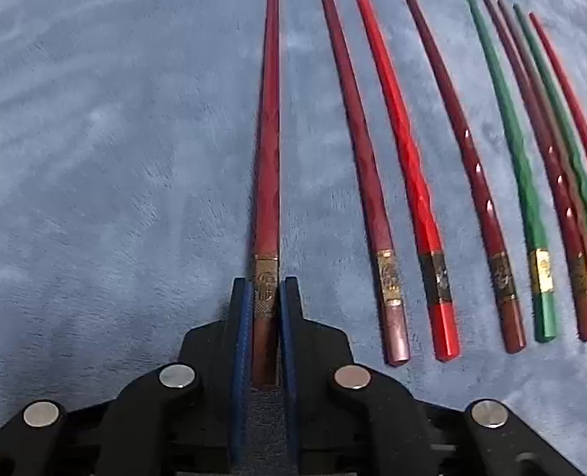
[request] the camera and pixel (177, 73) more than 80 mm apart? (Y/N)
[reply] Y
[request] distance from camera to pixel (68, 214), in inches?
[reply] around 5.5 in
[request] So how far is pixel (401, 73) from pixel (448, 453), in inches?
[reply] around 7.2 in
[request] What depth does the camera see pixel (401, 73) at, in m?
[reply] around 0.204 m
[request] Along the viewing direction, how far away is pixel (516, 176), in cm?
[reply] around 19.3 cm
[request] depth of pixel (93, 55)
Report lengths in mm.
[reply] around 170 mm
